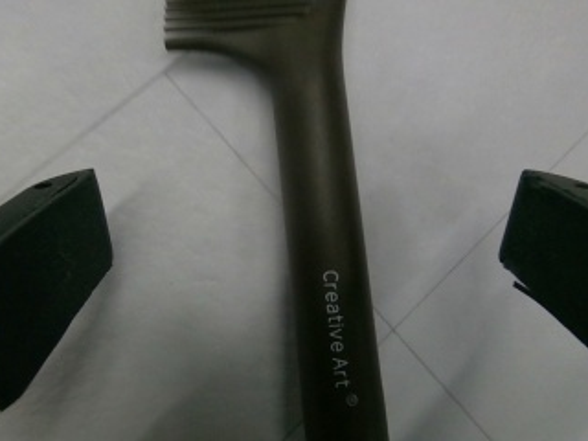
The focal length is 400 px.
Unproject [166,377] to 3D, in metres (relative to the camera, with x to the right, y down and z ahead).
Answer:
(-0.032, 0.040, 0.098)

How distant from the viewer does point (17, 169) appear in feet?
0.318

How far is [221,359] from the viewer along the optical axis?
0.101 m

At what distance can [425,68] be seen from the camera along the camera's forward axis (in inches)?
4.55

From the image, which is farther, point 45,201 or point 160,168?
point 160,168

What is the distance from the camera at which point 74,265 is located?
70 millimetres

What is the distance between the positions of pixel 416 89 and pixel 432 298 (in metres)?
0.059

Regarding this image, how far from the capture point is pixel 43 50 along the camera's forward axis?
0.100 meters

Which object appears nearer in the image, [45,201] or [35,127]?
[45,201]

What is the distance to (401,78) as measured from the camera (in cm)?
11.4

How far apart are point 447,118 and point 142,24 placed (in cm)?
8.8

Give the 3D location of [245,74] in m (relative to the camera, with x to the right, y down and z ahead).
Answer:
(-0.013, -0.040, 0.108)

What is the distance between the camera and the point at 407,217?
0.365ft

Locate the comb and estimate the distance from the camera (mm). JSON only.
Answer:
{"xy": [320, 184], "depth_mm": 95}

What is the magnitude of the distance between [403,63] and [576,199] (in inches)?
2.50

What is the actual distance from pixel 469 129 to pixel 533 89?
0.081 ft

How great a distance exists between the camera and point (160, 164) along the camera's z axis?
4.04 inches

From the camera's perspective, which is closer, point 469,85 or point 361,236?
point 361,236
